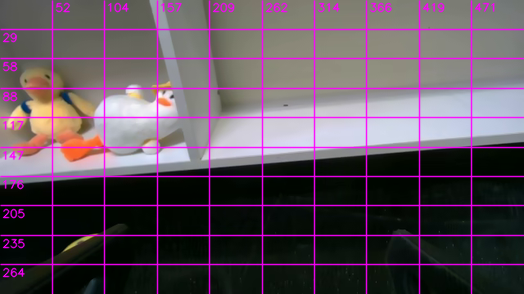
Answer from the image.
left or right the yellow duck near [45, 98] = left
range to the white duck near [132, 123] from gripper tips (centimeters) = 27.4
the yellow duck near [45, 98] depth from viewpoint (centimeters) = 39.6
